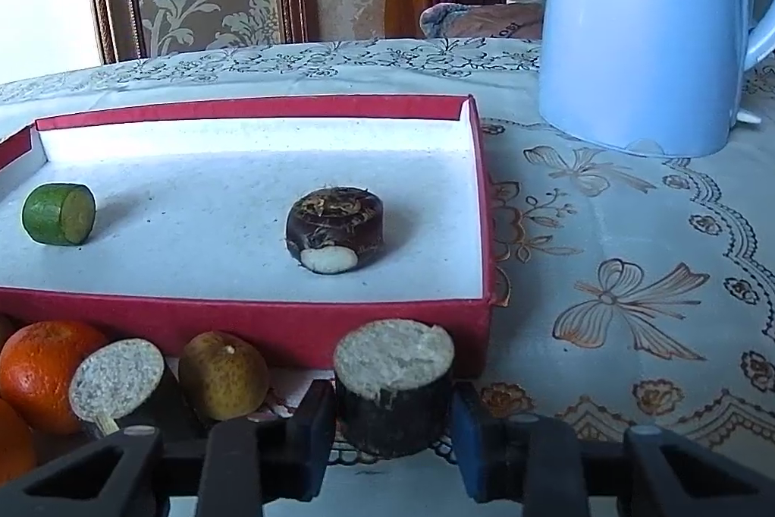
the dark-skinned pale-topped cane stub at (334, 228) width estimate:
40 mm.
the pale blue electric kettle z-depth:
313 mm.
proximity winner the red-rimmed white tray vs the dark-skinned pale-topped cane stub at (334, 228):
The dark-skinned pale-topped cane stub.
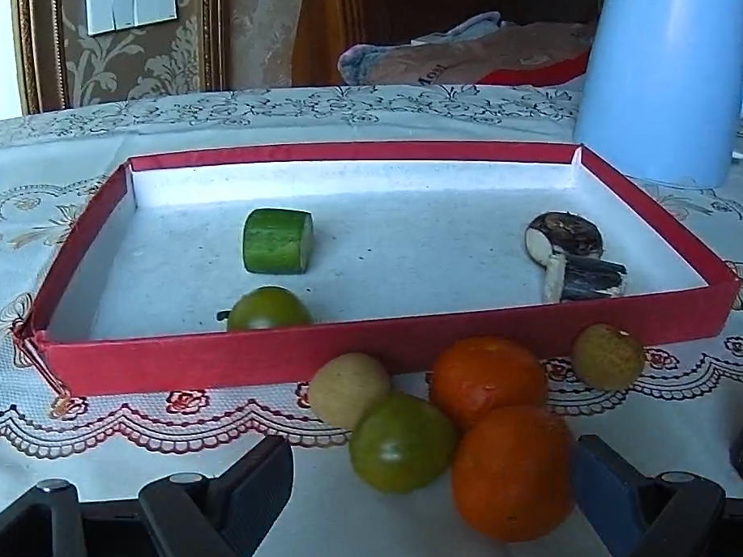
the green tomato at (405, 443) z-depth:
189 mm.
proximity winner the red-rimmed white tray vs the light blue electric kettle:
The red-rimmed white tray.
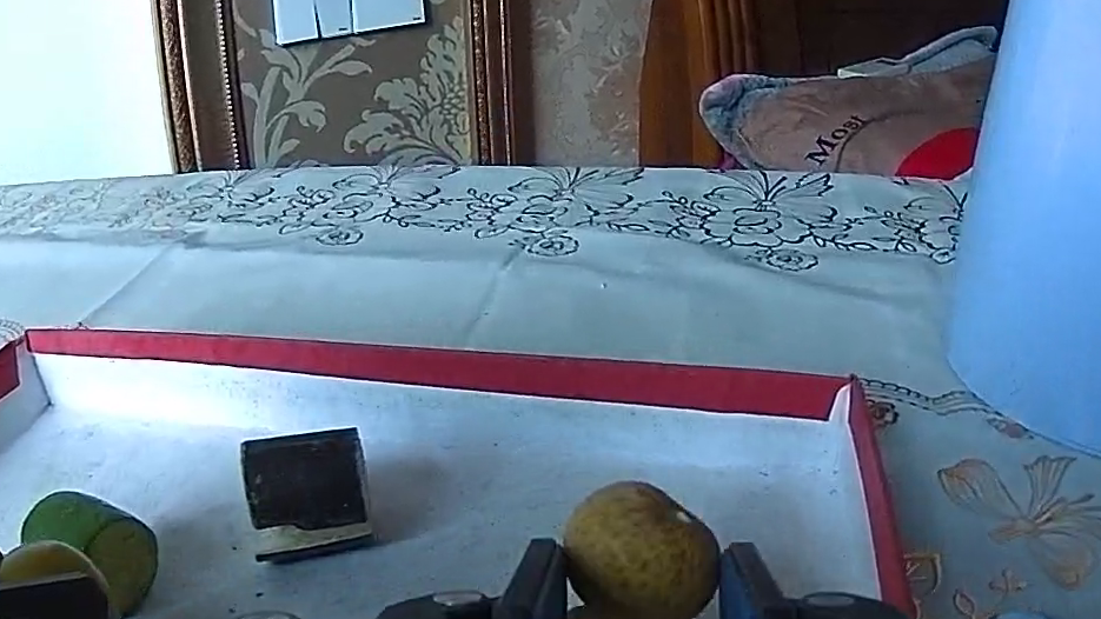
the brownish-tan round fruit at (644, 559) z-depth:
139 mm.
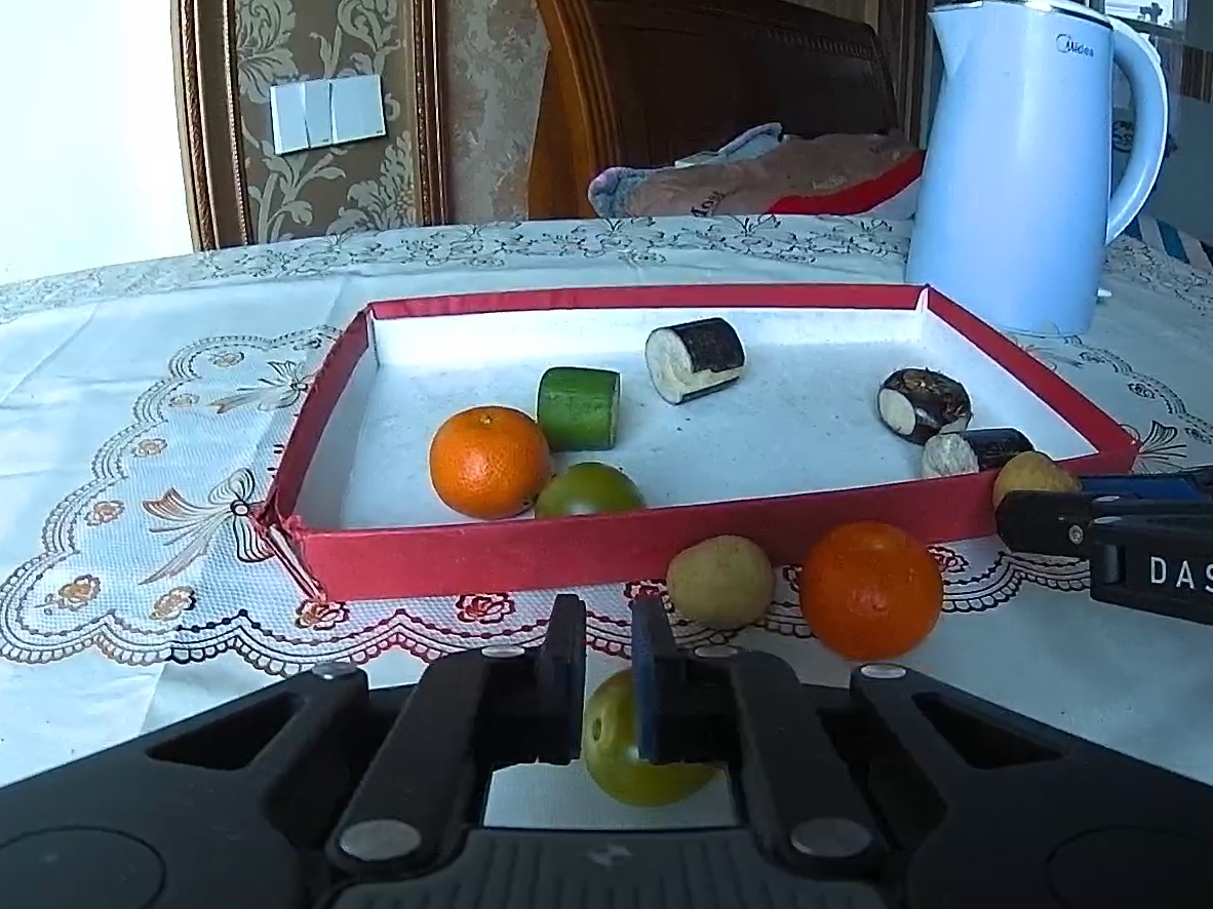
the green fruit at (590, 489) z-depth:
240 mm.
